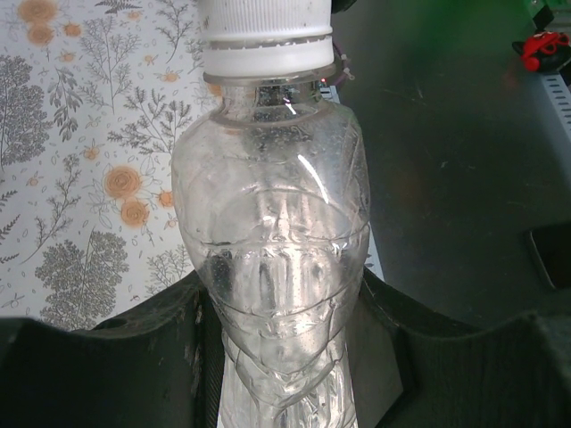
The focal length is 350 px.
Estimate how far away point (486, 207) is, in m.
0.449
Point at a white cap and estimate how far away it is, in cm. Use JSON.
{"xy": [254, 37], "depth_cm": 7.2}
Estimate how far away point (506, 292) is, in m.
0.413
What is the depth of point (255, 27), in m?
0.070
